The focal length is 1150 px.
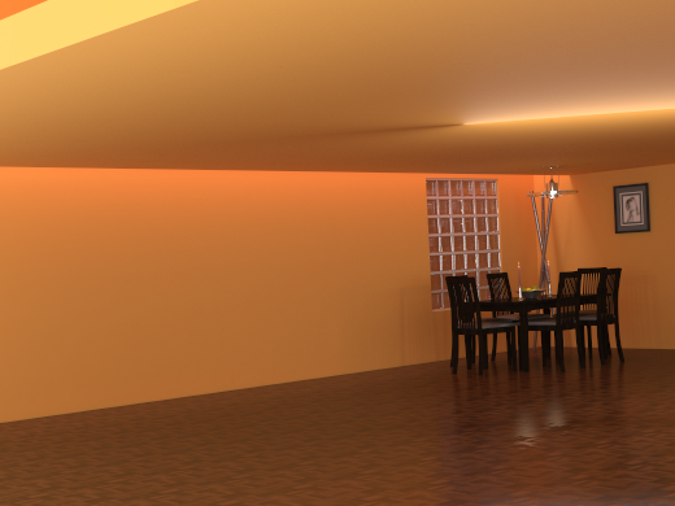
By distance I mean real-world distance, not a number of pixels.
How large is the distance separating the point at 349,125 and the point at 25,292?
2880 millimetres

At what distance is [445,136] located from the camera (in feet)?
23.8

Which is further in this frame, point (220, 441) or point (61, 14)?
point (220, 441)

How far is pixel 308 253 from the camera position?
9802 mm

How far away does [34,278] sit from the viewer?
7.91m

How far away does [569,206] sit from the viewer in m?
11.8

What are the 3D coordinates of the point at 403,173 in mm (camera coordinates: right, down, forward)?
(589, -725, 10686)

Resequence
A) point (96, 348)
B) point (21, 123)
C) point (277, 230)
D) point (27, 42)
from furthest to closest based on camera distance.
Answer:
1. point (277, 230)
2. point (96, 348)
3. point (21, 123)
4. point (27, 42)

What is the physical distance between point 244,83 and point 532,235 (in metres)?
7.76

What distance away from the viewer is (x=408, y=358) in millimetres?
10631

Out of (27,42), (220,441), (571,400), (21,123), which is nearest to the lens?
(27,42)

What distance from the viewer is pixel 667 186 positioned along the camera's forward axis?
11.1 m

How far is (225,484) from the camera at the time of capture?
514 centimetres

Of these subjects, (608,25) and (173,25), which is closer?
(173,25)

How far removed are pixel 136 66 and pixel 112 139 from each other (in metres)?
2.19

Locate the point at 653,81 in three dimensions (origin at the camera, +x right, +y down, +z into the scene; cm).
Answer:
(141, -77, 541)

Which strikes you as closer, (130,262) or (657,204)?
(130,262)

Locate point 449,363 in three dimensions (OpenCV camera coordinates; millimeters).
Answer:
(1012, 1012, 10584)

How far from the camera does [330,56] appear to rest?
4.19 metres

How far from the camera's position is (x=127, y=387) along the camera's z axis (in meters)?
8.43

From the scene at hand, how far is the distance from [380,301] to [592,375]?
2.12 meters

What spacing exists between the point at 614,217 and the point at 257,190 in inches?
152

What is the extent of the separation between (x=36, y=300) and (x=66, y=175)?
0.93 meters
